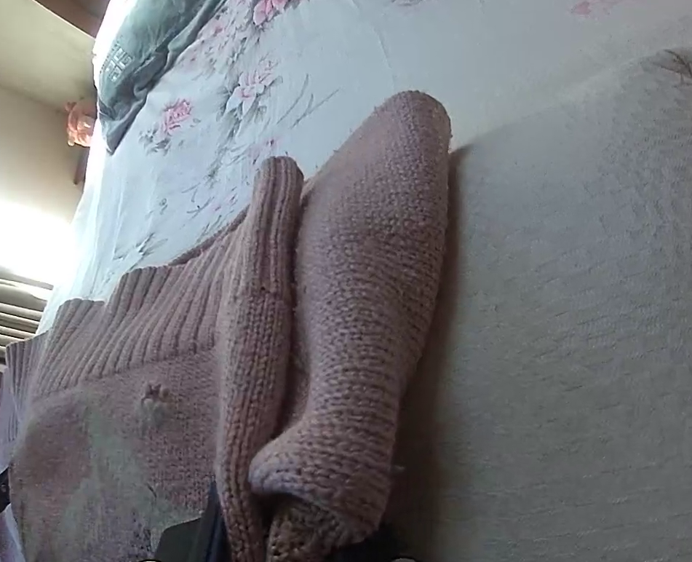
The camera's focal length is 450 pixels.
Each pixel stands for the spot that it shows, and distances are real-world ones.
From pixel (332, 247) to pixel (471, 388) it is 2.1 inches.
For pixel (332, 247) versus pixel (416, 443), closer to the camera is pixel (416, 443).
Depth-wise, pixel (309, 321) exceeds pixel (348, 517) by 1.4 inches.
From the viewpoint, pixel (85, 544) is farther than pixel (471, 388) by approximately 1.4 inches.
